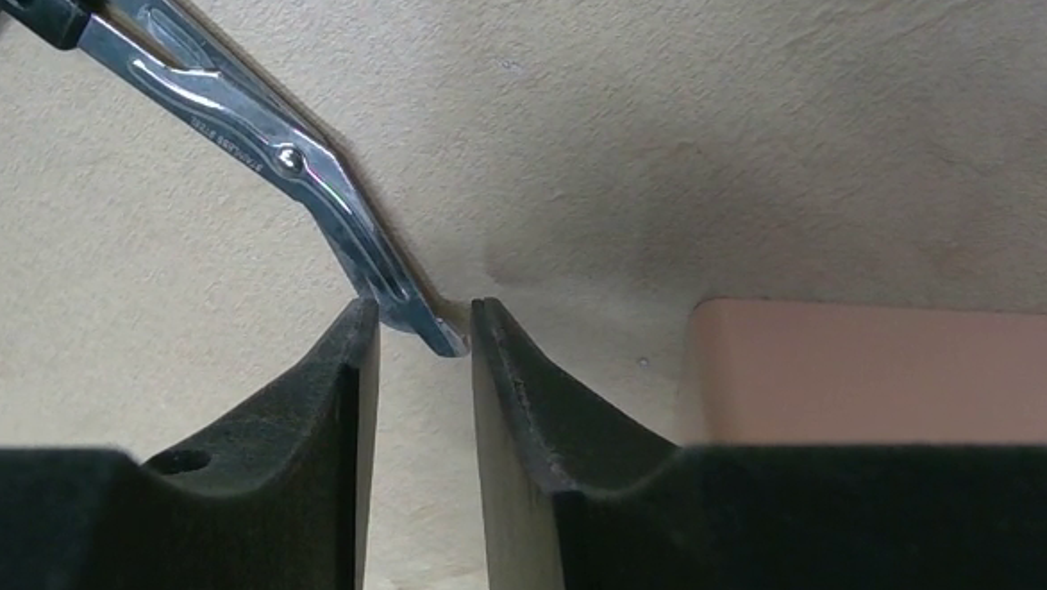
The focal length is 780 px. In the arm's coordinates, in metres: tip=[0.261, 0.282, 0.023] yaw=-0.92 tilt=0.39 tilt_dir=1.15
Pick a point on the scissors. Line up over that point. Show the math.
Scissors: at (197, 111)
Where the gripper would land: (437, 270)
Offset right in the picture ≈ -0.045 m
Offset up in the picture ≈ 0.035 m
Picture right, in the arm's axes = (cos(yaw), sin(yaw)) = (cos(-0.92), sin(-0.92)) = (0.606, -0.796)
Picture up, in the arm's axes = (-sin(yaw), cos(yaw)) = (0.796, 0.606)
Move = offset right × picture right + offset up × picture up = -0.045 × (0.606, -0.796) + 0.035 × (0.796, 0.606) = (0.001, 0.057) m
Target = tip + move = (0.261, 0.282) + (0.001, 0.057) = (0.262, 0.339) m
Distance to move = √(0.001² + 0.057²) = 0.057 m
Lined up to begin with (within 0.02 m)? 0.057 ≥ 0.02, so no
